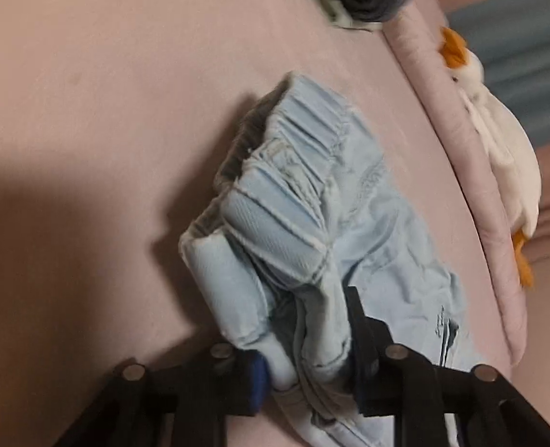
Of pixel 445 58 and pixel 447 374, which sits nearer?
pixel 447 374

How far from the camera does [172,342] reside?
95 millimetres

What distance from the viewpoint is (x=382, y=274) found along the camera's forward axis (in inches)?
6.47

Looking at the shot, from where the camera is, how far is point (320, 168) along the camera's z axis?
0.354 feet

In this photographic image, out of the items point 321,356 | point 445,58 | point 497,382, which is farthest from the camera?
point 445,58

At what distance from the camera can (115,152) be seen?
0.097 metres

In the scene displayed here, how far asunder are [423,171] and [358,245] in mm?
269

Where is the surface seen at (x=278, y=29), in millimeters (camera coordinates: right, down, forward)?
(-2, -149, 193)

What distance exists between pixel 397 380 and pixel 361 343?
1.7 cm

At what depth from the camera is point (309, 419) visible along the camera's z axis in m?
0.103

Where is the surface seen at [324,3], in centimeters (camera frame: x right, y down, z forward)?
(4.6, -24.2, 25.6)

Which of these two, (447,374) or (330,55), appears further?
(330,55)

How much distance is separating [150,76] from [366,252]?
14.0cm

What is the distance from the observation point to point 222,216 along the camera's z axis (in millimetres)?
87

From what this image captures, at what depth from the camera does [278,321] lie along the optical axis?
95 millimetres

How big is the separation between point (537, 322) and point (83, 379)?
174.0 centimetres

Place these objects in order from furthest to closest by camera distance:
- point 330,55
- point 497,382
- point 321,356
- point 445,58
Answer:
point 445,58
point 330,55
point 321,356
point 497,382

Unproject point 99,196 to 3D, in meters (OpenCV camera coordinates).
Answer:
(-0.062, -0.009, 0.090)

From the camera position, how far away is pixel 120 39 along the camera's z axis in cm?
10.2

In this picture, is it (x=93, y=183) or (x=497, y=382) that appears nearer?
(x=497, y=382)

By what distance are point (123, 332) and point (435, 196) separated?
0.405 m

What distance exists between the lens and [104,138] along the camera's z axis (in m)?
0.094

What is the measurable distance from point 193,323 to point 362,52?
356 mm
